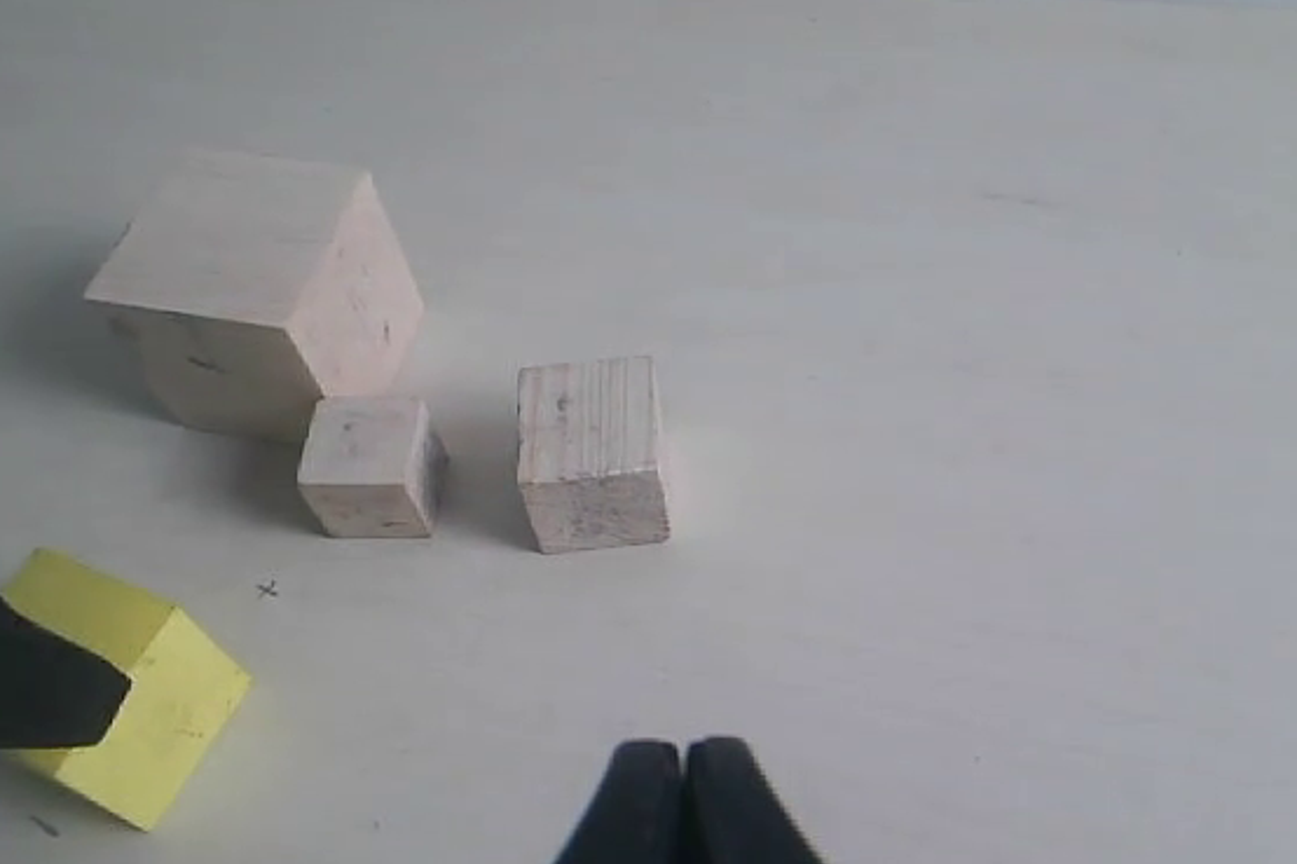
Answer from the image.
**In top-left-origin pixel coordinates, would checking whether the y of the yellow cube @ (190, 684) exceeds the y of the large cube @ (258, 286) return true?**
Yes

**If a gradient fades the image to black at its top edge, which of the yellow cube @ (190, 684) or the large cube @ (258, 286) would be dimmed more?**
The large cube

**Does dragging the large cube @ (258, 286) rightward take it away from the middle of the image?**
No

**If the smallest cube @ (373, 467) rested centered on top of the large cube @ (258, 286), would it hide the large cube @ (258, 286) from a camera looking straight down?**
No

